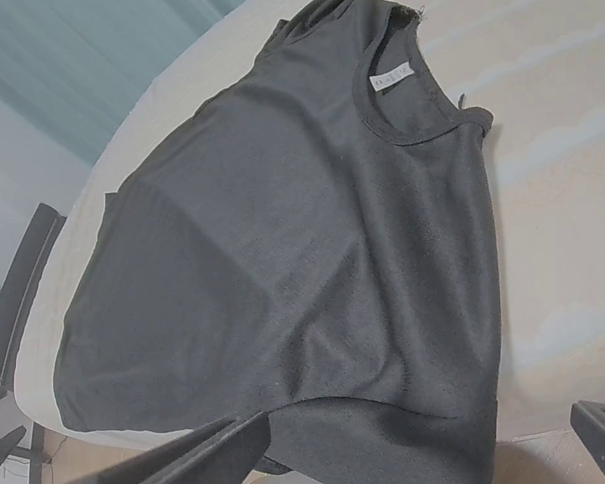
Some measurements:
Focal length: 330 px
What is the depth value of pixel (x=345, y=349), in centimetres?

Estimated at 14.5 centimetres.

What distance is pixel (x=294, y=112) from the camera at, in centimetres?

Roughly 28.6 centimetres from the viewpoint.

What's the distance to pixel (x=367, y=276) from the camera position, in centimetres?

It's about 15.1 centimetres away.

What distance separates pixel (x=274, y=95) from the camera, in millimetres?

Close to 332 millimetres.

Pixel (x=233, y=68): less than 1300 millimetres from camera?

Yes.

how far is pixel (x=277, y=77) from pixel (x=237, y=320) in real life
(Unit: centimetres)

Straight line: 27.1 centimetres.

